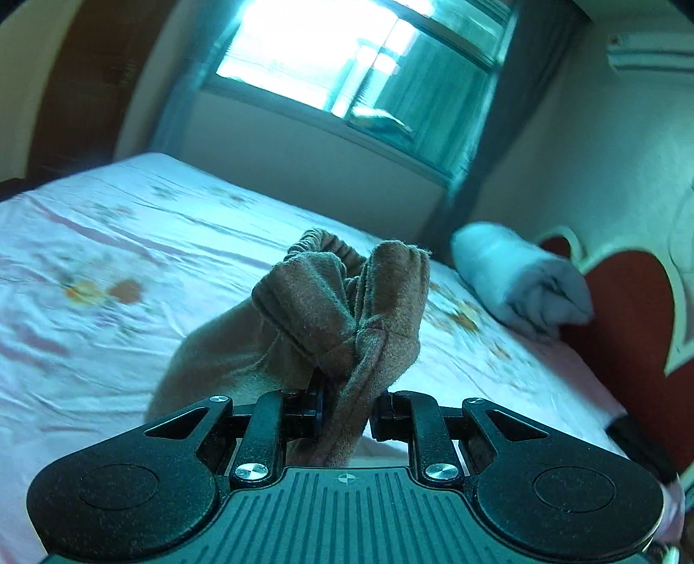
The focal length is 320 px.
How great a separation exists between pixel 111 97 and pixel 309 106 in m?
1.249

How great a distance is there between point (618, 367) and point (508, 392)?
0.778m

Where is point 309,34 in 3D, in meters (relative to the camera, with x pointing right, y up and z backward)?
(-0.220, 1.581, -1.459)

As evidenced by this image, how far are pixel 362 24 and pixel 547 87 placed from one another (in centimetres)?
128.4

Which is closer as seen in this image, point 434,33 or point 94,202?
point 94,202

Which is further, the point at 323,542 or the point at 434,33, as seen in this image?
the point at 434,33

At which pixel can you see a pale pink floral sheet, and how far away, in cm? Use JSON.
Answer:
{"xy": [130, 243], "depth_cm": 50.1}

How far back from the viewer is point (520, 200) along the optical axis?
1821 mm

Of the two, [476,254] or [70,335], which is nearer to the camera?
[70,335]

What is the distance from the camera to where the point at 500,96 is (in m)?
1.534

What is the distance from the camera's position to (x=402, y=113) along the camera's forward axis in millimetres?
1798

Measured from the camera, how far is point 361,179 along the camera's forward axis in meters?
1.773

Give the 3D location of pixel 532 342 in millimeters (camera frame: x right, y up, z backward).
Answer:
(715, -170, -1093)

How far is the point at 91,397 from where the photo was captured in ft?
0.742

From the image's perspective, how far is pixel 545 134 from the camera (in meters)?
1.670

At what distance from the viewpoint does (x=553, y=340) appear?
1174 millimetres

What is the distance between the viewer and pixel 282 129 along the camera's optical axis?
1583 mm

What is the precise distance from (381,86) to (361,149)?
1.590ft

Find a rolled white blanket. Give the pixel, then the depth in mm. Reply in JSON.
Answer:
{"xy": [521, 278], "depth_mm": 1002}

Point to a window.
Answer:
(356, 57)

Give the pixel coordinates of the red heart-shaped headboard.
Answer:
(629,313)
